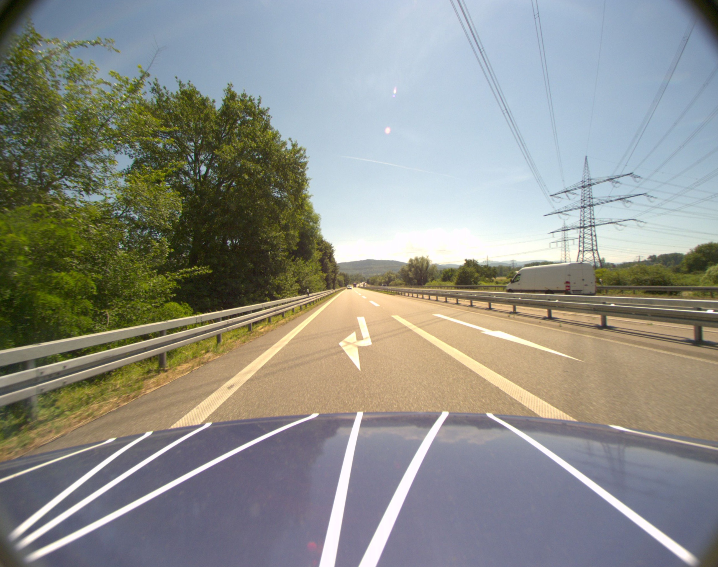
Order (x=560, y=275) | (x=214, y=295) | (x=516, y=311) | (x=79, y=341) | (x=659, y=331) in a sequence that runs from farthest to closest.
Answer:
(x=560, y=275) > (x=214, y=295) > (x=516, y=311) > (x=659, y=331) > (x=79, y=341)

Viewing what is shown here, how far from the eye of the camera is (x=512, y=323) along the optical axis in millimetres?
9584

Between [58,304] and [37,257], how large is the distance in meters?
1.10

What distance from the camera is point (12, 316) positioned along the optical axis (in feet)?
13.3

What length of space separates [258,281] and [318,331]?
9.88 meters

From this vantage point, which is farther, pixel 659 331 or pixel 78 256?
pixel 659 331

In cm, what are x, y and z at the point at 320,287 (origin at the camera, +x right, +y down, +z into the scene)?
(-525, 12, 3280)

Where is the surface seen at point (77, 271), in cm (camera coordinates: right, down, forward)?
(-708, -36, 630)

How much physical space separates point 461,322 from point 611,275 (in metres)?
10.9

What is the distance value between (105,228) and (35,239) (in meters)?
3.21

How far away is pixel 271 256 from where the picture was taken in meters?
18.1

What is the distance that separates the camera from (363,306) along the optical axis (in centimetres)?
1892

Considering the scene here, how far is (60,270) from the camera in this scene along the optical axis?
4.81 meters

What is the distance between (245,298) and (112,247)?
7.84 metres

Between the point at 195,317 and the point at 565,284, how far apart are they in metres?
20.7

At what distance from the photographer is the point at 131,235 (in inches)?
273

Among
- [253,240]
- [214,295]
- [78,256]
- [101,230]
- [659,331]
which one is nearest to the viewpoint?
[78,256]

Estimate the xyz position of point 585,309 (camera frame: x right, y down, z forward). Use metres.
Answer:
(6.82, 0.69, 7.64)

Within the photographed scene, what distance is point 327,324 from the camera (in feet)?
35.1

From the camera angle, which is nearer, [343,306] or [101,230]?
[101,230]

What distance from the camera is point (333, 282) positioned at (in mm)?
67159

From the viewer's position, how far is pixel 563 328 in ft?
26.8

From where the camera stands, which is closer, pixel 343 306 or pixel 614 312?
pixel 614 312
